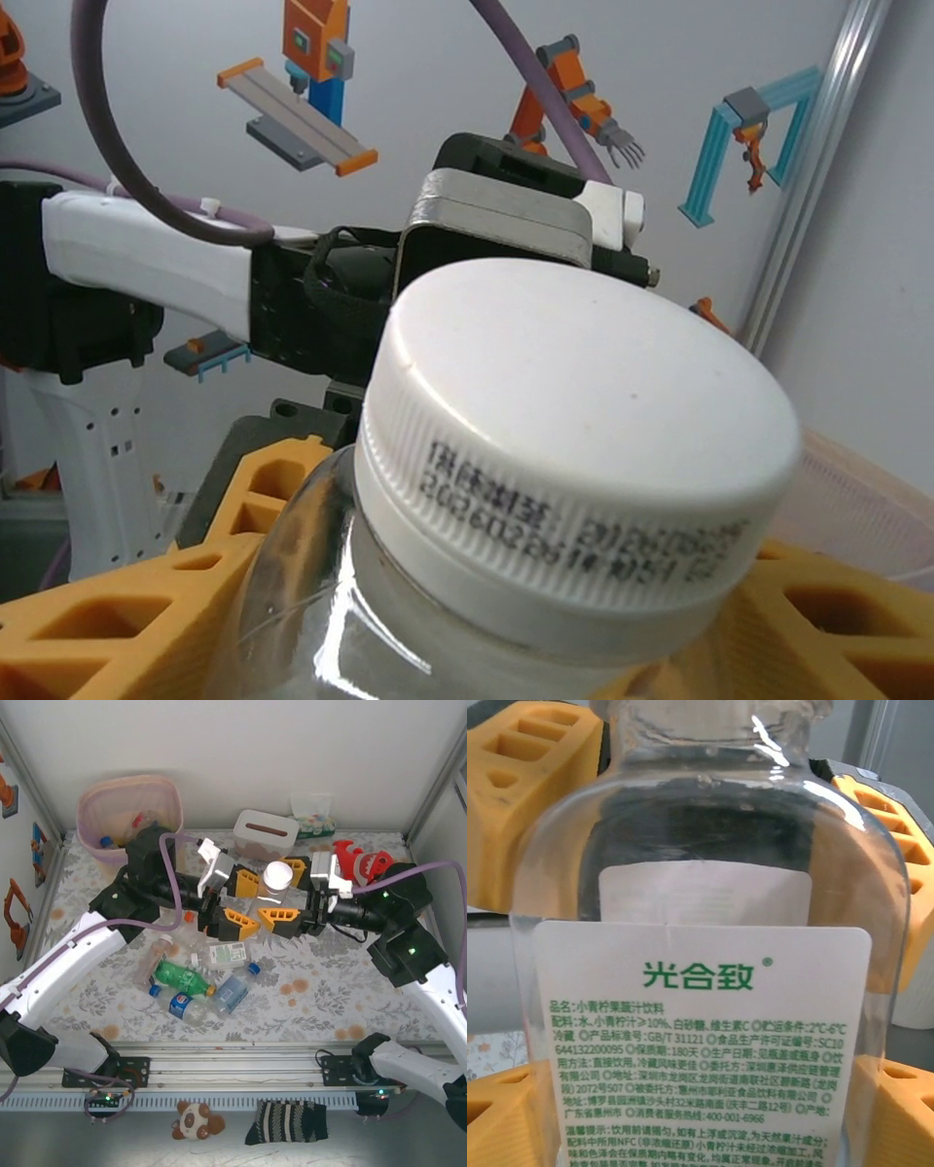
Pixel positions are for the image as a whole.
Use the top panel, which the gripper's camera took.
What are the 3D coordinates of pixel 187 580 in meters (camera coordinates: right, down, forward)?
(-0.036, 0.030, 0.073)

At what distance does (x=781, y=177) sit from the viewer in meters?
0.798

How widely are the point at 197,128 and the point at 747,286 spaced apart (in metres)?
0.769

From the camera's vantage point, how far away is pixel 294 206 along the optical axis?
2.283ft

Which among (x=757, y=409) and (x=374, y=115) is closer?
(x=757, y=409)

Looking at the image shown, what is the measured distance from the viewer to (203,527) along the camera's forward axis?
119 mm

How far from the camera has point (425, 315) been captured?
0.064 metres

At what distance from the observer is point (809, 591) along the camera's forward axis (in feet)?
0.232

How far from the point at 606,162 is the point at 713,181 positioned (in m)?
0.162

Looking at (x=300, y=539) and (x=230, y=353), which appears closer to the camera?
(x=300, y=539)

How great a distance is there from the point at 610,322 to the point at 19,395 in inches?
32.34

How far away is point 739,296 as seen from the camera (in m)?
0.861

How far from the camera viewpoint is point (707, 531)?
0.166 ft

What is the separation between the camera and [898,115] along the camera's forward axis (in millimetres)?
733

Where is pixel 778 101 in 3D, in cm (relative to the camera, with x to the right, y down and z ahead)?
(41.1, -32.8, 75.5)

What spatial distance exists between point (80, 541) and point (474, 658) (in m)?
0.483

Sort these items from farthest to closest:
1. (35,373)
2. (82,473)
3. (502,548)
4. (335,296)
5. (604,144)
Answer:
(604,144), (82,473), (35,373), (335,296), (502,548)
